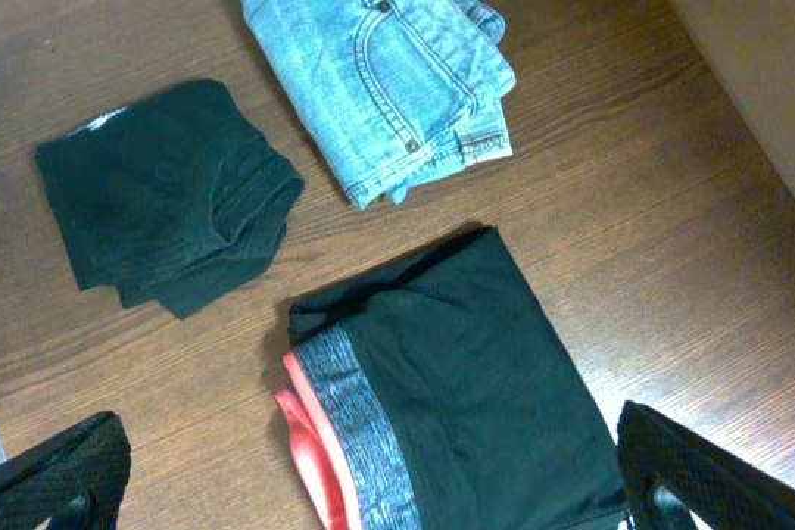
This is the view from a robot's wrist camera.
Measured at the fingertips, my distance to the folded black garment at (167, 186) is 11.4 inches.
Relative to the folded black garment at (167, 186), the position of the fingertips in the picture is lower.
